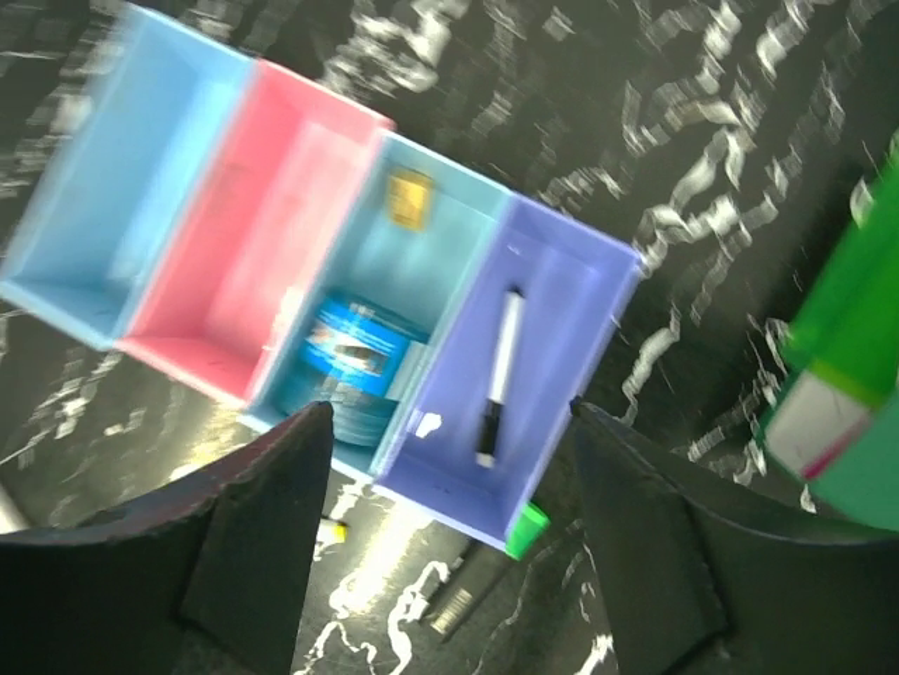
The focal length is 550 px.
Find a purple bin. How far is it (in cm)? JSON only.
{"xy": [576, 274], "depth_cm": 34.7}
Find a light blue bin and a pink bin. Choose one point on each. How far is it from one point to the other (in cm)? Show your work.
Light blue bin: pixel (114, 193), depth ~ 32.4 cm
Pink bin: pixel (283, 183), depth ~ 35.0 cm
Gap across the image ~ 9.3 cm
Depth gap = 35.0 - 32.4 = 2.6 cm
Total distance = sqrt(gap across the image**2 + depth gap**2) = sqrt(9.3**2 + 2.6**2) = 9.7 cm
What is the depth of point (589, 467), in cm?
13.4
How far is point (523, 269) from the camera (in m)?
0.35
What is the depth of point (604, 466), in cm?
11.9
